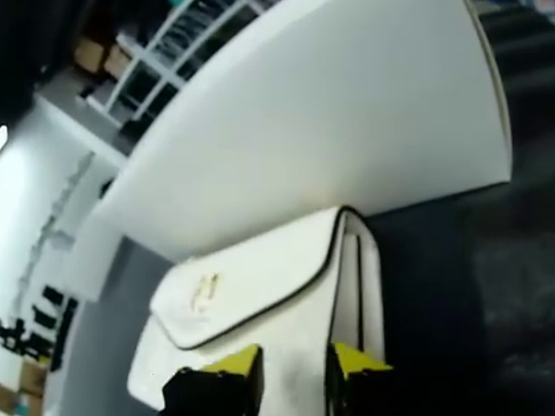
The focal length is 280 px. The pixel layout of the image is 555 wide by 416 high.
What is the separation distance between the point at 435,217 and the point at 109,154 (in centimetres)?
392.0

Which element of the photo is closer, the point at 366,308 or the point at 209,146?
the point at 366,308

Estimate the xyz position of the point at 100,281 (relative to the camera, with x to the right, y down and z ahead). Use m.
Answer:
(-0.564, 0.214, 0.740)

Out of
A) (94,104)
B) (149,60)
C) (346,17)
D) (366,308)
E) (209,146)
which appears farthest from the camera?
(94,104)

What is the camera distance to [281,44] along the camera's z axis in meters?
0.125

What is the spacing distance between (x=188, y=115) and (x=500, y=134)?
195 millimetres

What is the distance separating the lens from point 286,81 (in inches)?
5.54

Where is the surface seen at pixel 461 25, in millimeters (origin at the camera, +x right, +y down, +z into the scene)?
(82, -88, 89)

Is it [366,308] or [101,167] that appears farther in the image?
[101,167]

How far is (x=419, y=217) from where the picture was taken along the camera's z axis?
0.576ft

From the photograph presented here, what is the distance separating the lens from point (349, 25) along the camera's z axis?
108 millimetres

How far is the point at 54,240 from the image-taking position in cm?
183.6

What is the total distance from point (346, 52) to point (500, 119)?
0.094 metres

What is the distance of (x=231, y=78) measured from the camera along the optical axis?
0.483 ft

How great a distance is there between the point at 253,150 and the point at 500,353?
0.191 meters

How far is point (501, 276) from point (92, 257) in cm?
95.2

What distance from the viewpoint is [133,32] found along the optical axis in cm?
202.0

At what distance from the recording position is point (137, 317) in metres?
0.417

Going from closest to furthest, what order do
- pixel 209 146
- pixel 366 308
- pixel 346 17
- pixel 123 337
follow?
1. pixel 346 17
2. pixel 366 308
3. pixel 209 146
4. pixel 123 337

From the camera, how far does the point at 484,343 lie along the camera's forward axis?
0.102 meters

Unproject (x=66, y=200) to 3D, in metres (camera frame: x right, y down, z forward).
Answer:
(-1.910, -0.125, 2.037)

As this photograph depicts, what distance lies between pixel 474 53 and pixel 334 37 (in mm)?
70

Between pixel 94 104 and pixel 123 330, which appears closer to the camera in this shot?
pixel 123 330
